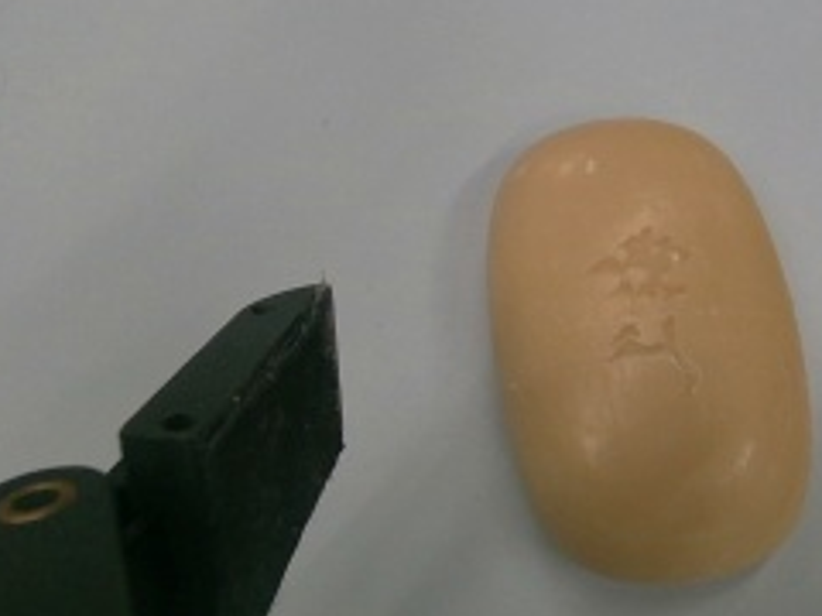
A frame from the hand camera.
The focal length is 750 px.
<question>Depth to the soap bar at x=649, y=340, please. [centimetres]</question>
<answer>13.1</answer>
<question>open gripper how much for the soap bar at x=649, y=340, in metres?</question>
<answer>0.056</answer>
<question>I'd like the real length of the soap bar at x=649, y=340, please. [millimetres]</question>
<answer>88</answer>
